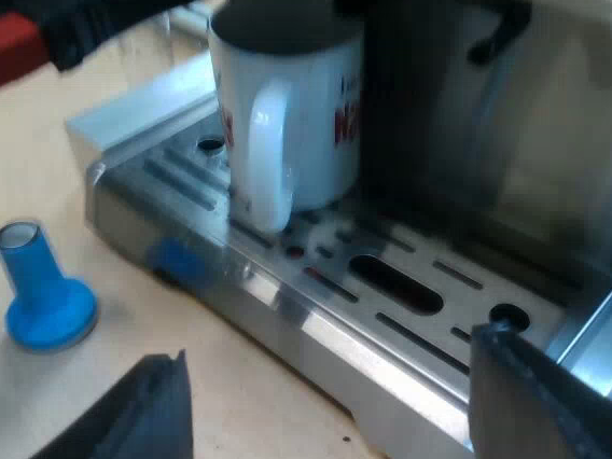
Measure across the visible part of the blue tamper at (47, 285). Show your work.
Actual size ≈ 7.2 cm
Endpoints: (40, 225), (56, 348)
Size in pixels = √((56 − 40)² + (348 − 225)²) = 124 px
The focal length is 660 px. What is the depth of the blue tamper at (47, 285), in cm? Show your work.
Distance = focal length × actual size ÷ size in pixels = 660 × 7.2 ÷ 124 = 38.3 cm
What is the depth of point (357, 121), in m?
0.363
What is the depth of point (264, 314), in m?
0.342
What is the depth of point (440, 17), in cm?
32.2
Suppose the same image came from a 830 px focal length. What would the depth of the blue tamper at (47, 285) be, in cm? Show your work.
Distance = focal length × actual size ÷ size in pixels = 830 × 7.2 ÷ 124 = 48.2 cm
